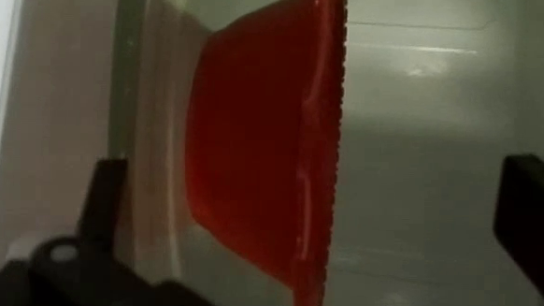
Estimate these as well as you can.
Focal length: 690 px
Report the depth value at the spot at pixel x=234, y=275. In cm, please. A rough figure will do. Its depth is about 32 cm.
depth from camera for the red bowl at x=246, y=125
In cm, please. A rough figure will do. Around 23 cm.
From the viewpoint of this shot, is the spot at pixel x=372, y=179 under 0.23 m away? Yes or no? no
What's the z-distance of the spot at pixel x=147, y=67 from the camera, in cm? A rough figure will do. Close to 20 cm.
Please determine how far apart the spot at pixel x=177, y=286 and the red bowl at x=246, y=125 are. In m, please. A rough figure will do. Around 0.13 m, point to point.
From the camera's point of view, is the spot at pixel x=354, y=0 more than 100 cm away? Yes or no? no
